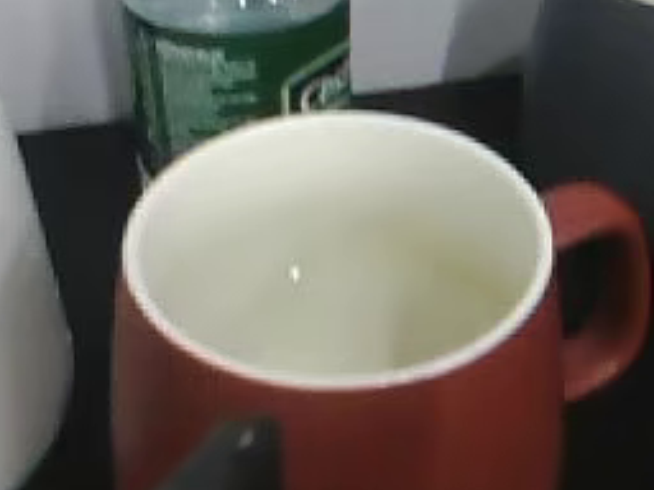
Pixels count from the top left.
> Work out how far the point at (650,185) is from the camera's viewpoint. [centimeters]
31.1 centimeters
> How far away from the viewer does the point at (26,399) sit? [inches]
10.7 inches
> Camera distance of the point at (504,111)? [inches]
15.2 inches
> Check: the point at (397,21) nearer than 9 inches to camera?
no
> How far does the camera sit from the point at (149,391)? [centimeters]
21.7 centimeters
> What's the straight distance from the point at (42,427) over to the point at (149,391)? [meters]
0.070 meters
